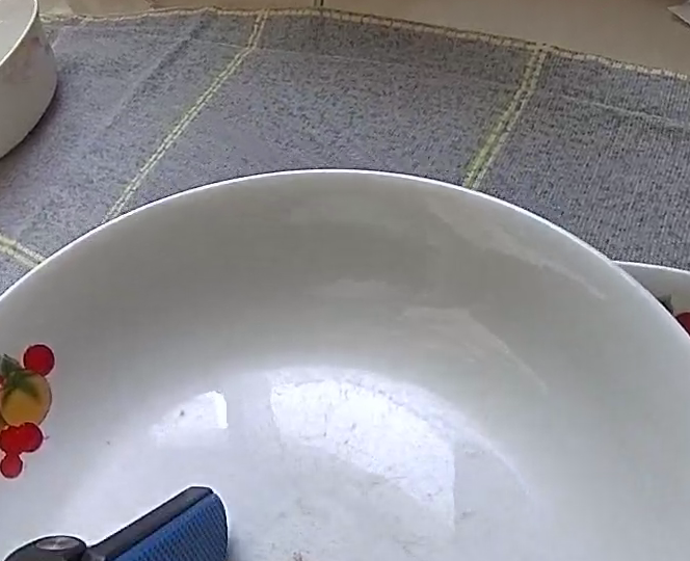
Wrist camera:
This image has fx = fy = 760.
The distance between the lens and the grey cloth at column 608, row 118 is 257 mm.
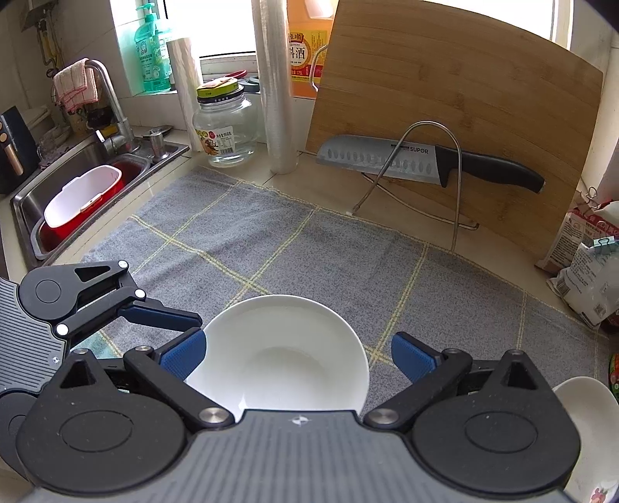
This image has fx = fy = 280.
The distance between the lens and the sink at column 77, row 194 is 531 mm.
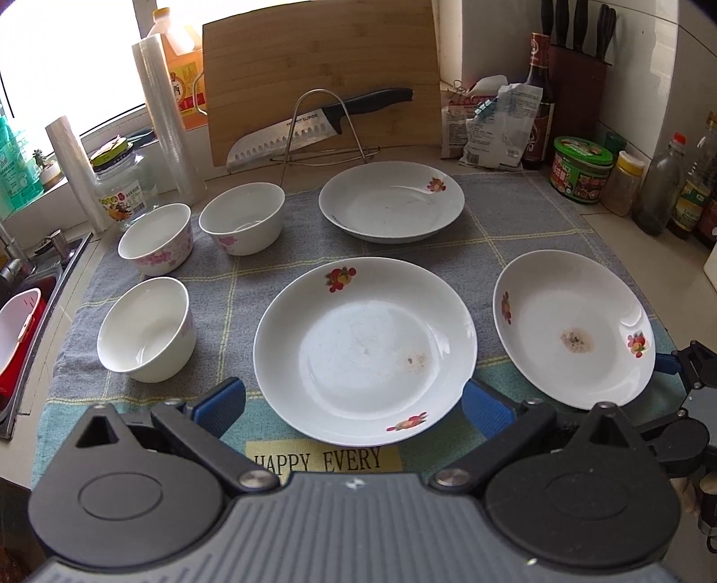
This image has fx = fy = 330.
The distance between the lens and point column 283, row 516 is 48 mm.
